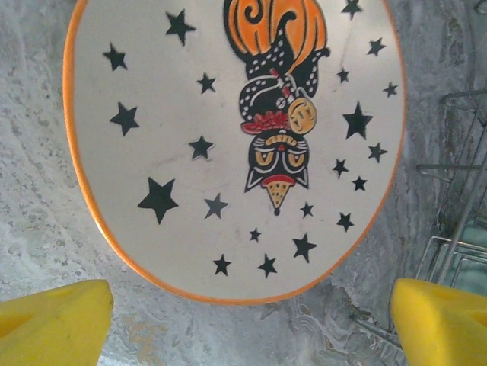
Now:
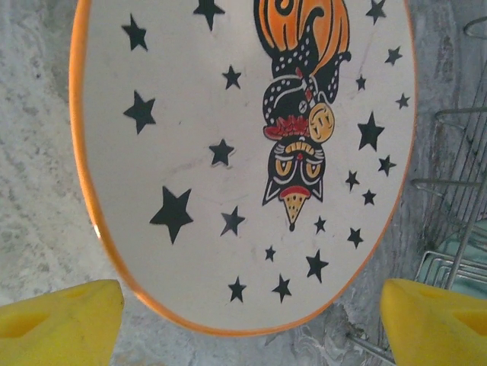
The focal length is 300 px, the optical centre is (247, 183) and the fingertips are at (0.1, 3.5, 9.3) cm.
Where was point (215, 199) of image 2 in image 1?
[198, 187]
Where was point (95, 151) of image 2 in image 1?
[87, 151]
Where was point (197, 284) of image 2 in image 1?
[183, 258]
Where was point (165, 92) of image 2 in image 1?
[145, 101]
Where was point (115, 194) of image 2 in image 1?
[106, 185]
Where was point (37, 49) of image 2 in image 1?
[46, 76]
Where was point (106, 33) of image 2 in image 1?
[90, 61]
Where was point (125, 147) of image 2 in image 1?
[113, 148]
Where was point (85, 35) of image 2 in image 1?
[72, 64]
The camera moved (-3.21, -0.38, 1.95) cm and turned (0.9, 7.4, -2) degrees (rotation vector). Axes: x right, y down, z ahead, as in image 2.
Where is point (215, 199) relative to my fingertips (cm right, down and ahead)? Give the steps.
In image 1: (198, 187)
Lens distortion: small
With the camera's turn undone = (198, 187) rotated by (-0.9, -7.4, 2) degrees = (157, 189)
Shift in x = 157 − 215 = -58 px
Pixels from centre = 157 − 247 = -90 px
Depth = (focal length × move right − pixels from centre × move ahead) ÷ shift = (300 × (-3.21) − (-90) × 1.95) ÷ (-58) = (-963 − (-175.5)) ÷ (-58) = -787.5 ÷ (-58) = 13.6 cm
Right of the camera = (x − centre x) × depth ÷ focal length = (215 − 247) × 13.6 ÷ 300 = -1.5 cm
Down from the camera = (y − centre y) × depth ÷ focal length = (199 − 183) × 13.6 ÷ 300 = 0.7 cm
Offset = (right, down, depth) − fingertips = (-1.5, 0.7, 13.6) − (0.1, 3.5, 9.3) = (-1.6, -2.8, 4.3) cm
Is that point where the fingertips would close? no
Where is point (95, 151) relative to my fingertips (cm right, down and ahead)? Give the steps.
In image 1: (87, 151)
Lens distortion: small
With the camera's turn undone = (87, 151) rotated by (-0.9, -7.4, 2) degrees = (35, 147)
Shift in x = 35 − 95 = -60 px
Pixels from centre = 35 − 247 = -212 px
Depth = (focal length × move right − pixels from centre × move ahead) ÷ shift = (300 × (-3.21) − (-212) × 1.95) ÷ (-60) = (-963 − (-413.4)) ÷ (-60) = -549.6 ÷ (-60) = 9.2 cm
Right of the camera = (x − centre x) × depth ÷ focal length = (95 − 247) × 9.2 ÷ 300 = -4.7 cm
Down from the camera = (y − centre y) × depth ÷ focal length = (151 − 183) × 9.2 ÷ 300 = -1.0 cm
Offset = (right, down, depth) − fingertips = (-4.7, -1.0, 9.2) − (0.1, 3.5, 9.3) = (-4.8, -4.5, -0.1) cm
Is that point where the fingertips would close? no
